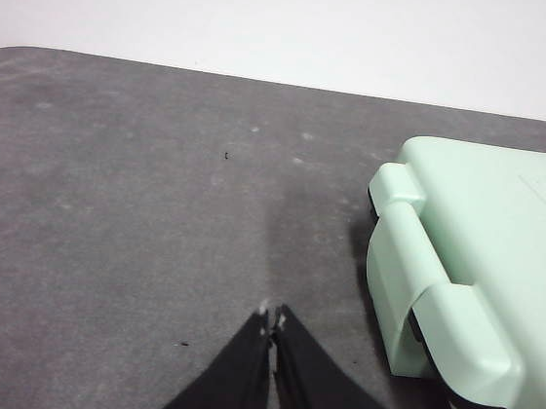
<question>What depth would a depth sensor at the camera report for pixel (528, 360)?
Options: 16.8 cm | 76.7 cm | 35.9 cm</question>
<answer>16.8 cm</answer>
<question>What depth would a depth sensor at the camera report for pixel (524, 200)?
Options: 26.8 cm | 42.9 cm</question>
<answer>26.8 cm</answer>
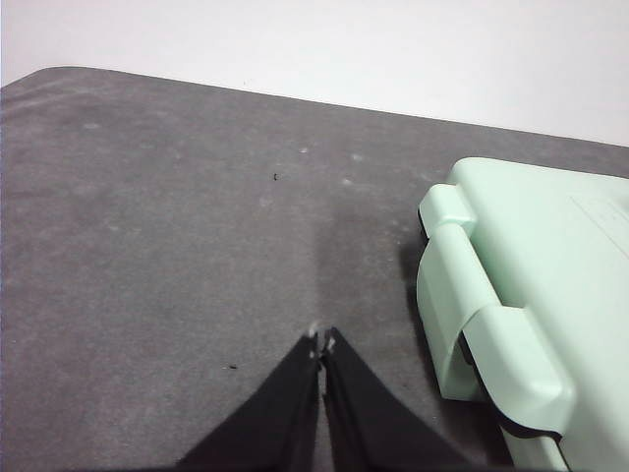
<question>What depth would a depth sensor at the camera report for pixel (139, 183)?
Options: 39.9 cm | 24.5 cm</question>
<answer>39.9 cm</answer>
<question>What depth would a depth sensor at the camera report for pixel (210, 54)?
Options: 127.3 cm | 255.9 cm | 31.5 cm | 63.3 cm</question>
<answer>63.3 cm</answer>
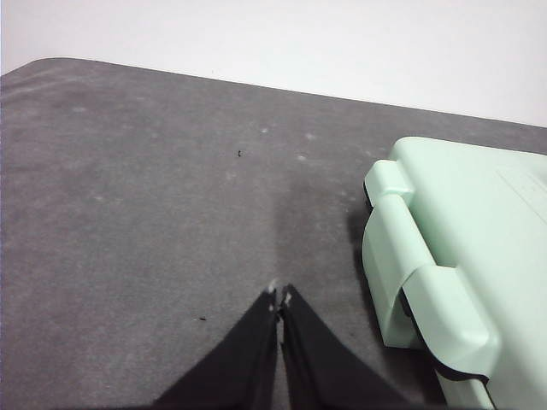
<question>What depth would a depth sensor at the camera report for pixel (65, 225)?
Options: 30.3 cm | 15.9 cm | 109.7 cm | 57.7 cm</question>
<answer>30.3 cm</answer>
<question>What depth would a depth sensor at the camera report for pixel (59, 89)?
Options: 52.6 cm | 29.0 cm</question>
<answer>52.6 cm</answer>
